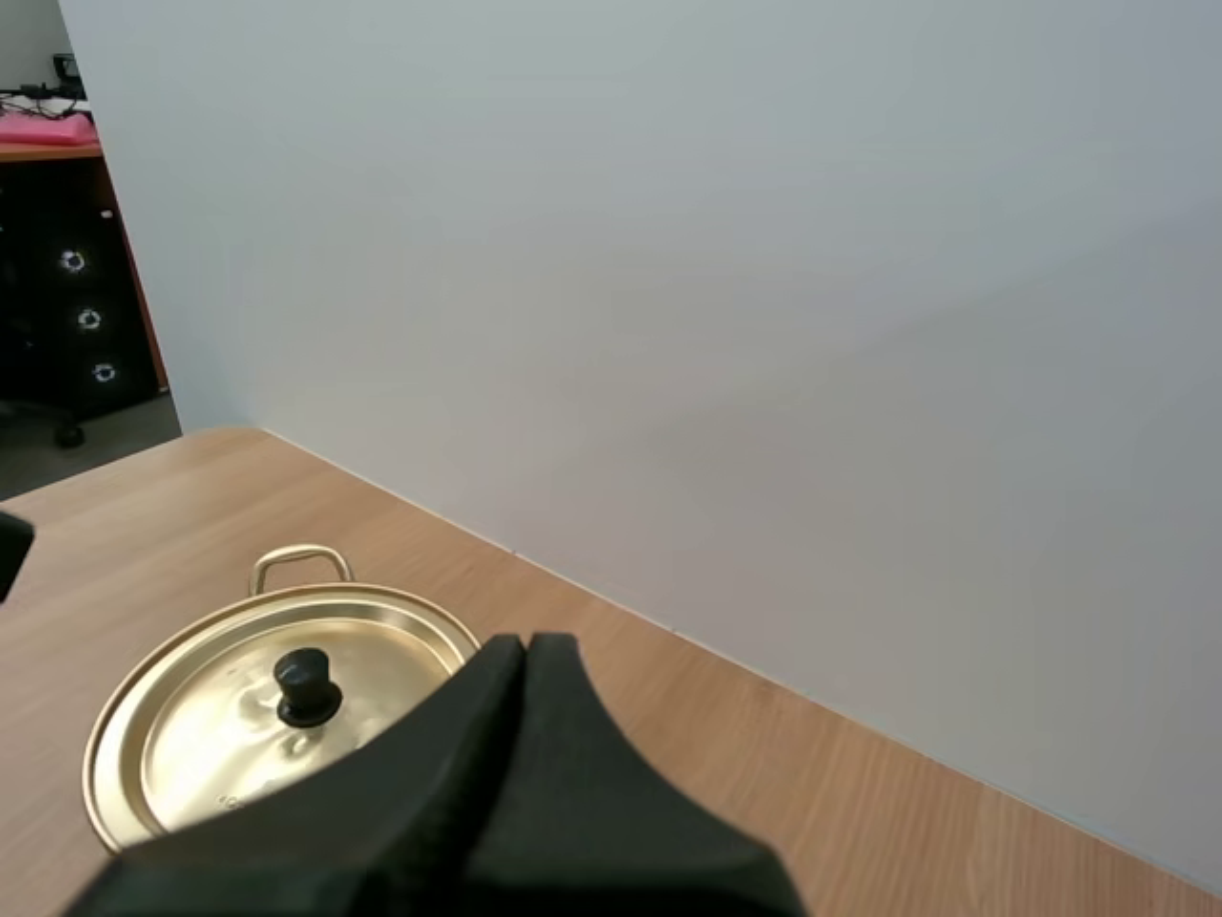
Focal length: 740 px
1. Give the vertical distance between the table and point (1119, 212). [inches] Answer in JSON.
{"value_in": 12.1}
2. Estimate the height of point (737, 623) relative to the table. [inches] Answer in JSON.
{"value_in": 1.2}
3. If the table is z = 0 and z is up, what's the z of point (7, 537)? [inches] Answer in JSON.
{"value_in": 9.2}
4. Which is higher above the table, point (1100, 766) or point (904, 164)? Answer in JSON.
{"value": "point (904, 164)"}
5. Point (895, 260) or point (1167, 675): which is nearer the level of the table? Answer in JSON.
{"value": "point (1167, 675)"}
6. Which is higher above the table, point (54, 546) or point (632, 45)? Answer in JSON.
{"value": "point (632, 45)"}
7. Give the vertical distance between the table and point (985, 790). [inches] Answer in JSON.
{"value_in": 0.0}
